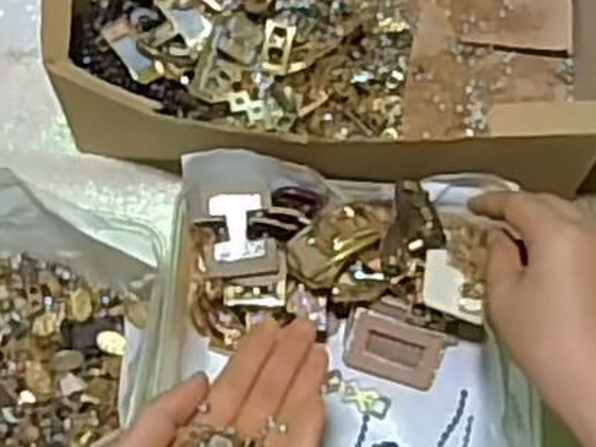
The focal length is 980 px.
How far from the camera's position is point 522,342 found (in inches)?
17.08

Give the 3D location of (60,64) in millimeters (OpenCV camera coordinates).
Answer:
(-128, -86, 525)

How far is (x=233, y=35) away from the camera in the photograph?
0.585 meters

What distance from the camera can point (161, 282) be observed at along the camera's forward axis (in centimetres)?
51.8

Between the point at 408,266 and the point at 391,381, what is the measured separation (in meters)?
0.075

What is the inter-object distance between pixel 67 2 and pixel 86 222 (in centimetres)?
13.2

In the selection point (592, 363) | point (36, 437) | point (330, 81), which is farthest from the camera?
point (330, 81)

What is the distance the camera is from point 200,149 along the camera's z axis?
528mm

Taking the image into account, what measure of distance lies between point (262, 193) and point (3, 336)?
0.161m

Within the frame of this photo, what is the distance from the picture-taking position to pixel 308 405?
42.6cm

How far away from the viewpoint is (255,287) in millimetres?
542

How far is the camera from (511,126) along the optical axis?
0.505 metres

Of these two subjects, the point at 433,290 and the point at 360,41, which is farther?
the point at 360,41

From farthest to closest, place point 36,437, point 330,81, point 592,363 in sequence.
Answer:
point 330,81 > point 36,437 > point 592,363

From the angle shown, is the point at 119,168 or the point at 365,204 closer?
the point at 365,204

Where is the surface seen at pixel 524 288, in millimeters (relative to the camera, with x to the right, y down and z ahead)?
(100, 29, 437)

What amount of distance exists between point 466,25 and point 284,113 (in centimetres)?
14.0

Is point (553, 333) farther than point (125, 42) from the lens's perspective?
No

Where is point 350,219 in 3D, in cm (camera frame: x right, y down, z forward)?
(2.9, -0.2, 54.1)

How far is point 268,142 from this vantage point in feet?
1.702

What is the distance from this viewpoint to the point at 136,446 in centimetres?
41.1

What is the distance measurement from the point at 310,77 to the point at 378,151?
0.335 ft

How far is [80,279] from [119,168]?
95 mm
